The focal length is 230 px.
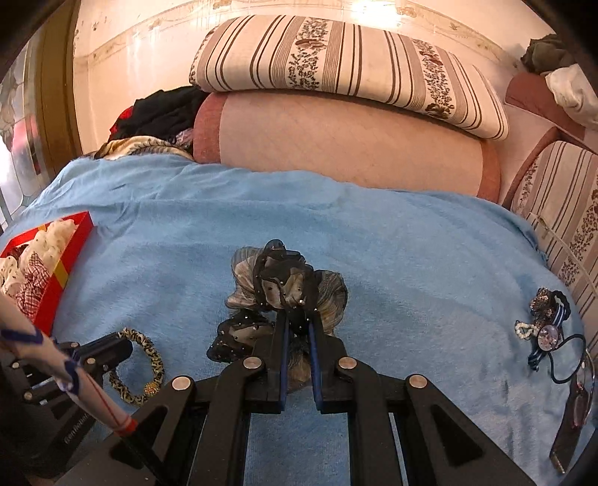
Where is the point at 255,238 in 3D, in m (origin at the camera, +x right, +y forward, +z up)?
(-0.046, 0.264, 0.023)

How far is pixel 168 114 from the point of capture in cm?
50.2

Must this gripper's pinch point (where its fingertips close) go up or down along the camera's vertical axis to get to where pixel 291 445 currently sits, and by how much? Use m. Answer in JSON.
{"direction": "down", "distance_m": 0.090}

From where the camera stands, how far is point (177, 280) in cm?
21.1

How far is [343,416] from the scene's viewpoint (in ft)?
0.444

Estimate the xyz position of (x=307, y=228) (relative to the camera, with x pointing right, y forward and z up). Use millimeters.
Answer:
(15, 284, 37)

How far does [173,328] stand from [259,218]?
0.565 feet

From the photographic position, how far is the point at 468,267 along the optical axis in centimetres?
25.3

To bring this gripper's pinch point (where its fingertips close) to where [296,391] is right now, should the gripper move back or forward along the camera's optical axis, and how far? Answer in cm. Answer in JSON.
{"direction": "forward", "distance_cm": 2.0}

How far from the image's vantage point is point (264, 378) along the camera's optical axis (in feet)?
0.234

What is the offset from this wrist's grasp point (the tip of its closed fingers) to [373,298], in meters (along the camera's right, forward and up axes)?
(0.077, 0.087, -0.003)

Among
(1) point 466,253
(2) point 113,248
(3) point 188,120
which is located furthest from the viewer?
(3) point 188,120

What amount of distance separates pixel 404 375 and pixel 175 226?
309mm

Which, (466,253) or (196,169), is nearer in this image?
(466,253)

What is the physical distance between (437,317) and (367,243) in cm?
12.4

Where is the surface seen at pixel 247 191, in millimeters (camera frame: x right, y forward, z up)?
(-77, 353, 108)

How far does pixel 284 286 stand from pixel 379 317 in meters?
0.126

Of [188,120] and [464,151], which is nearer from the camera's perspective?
[464,151]

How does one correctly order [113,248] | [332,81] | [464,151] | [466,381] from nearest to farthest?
[466,381], [113,248], [332,81], [464,151]

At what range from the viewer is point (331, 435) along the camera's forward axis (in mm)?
124

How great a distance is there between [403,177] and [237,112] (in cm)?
38.8

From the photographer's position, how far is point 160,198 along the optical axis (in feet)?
1.064

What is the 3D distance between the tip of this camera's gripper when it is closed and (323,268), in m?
0.114

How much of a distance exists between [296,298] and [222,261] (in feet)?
0.471

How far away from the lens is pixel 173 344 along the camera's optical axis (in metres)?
0.166

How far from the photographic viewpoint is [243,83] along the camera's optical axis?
0.361 metres

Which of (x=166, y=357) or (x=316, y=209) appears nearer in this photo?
(x=166, y=357)
